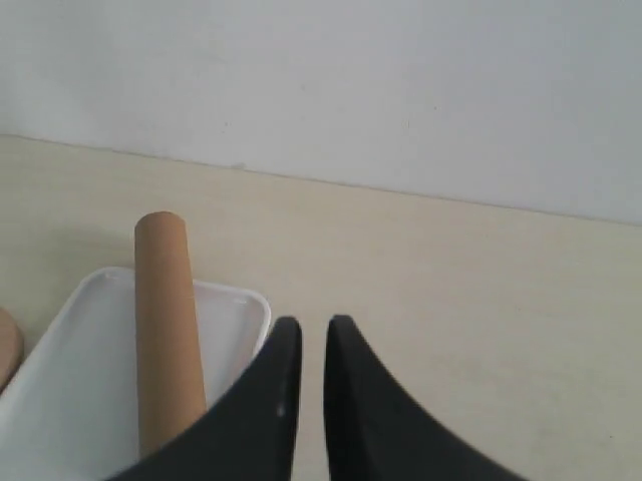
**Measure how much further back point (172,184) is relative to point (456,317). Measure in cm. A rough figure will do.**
Around 14 cm

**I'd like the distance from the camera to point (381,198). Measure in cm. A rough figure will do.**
Around 65 cm

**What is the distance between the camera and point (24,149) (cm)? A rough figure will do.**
Around 70 cm

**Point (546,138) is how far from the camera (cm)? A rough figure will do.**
Around 56 cm

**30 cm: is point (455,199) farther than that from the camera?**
Yes

